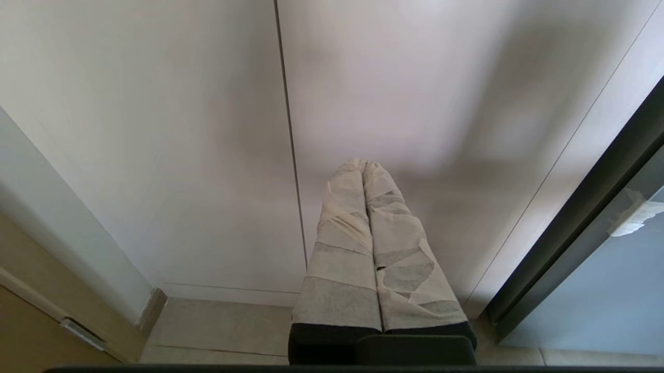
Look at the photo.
Which one is more in the foreground, the surface at [69, 141] or the surface at [133, 338]? Answer: the surface at [69, 141]
Is it the case that the surface at [512, 341] is closer to the camera than the cabinet door at [156, 130]? Yes or no? Answer: no
The cabinet door at [156, 130] from the surface at [69, 141], distance? Answer: 17.2 centimetres
How far is the surface at [133, 338] located from the surface at [28, 323]? Answer: 34.2 centimetres
depth of the surface at [628, 36] Answer: 43.0 centimetres
What is the distance between the camera and the surface at [28, 323]? Answer: 65.1 centimetres
Guess how far the surface at [138, 44] is from the lens. Answer: 47.1 centimetres
